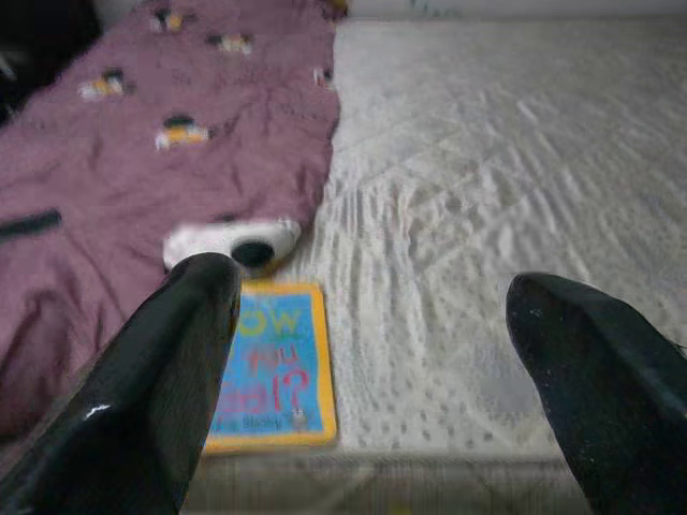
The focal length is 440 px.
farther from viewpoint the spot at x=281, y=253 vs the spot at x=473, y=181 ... The spot at x=473, y=181.
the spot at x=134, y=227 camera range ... 54.5 cm.
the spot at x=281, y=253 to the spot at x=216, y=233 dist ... 7.9 cm.
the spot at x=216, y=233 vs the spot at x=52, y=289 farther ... The spot at x=216, y=233.
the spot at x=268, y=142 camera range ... 73.2 cm.
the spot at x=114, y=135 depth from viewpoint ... 76.8 cm.
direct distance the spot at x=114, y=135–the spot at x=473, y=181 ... 62.0 cm.
